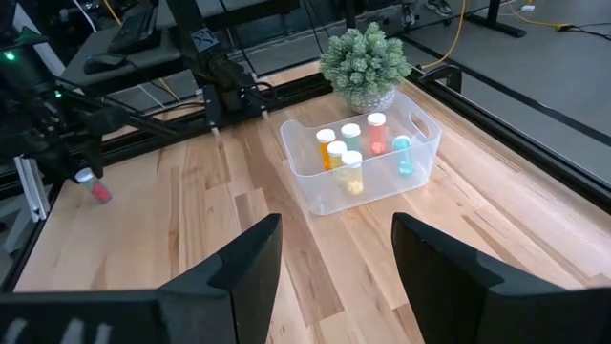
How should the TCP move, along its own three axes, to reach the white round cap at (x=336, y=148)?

Right: 2.1 cm, down: 6.3 cm, forward: 30.6 cm.

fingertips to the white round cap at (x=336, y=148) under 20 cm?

Nope.

